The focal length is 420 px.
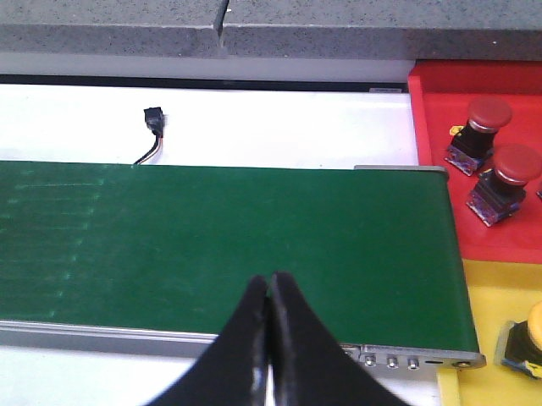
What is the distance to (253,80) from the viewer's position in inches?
20.85

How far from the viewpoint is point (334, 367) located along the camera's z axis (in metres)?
0.07

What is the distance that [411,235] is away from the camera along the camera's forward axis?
1.061ft

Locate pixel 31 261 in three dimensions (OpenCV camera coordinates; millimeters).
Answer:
(-186, 54, 331)

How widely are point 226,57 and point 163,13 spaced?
0.270 ft

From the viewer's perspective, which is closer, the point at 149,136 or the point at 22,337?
the point at 22,337

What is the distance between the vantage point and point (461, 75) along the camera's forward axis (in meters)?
0.47

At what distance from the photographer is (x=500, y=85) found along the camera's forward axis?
18.83 inches

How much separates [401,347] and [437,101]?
31.8cm

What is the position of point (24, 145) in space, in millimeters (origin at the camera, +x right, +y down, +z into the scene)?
(-288, -57, 498)

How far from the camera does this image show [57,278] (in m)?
0.32

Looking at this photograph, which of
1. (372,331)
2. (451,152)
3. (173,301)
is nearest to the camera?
(372,331)

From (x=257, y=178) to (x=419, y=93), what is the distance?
223 millimetres

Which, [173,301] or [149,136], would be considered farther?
[149,136]

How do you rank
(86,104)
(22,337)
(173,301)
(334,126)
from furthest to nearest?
1. (86,104)
2. (334,126)
3. (22,337)
4. (173,301)

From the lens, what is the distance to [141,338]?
0.30 metres

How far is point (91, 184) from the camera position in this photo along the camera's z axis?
370mm

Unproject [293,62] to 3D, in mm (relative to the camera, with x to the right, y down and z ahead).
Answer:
(30, -154, 492)

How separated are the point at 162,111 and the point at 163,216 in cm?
19.6

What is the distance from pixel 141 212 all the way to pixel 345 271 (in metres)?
0.17

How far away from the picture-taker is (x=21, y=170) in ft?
1.26

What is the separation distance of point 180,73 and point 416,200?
336 millimetres
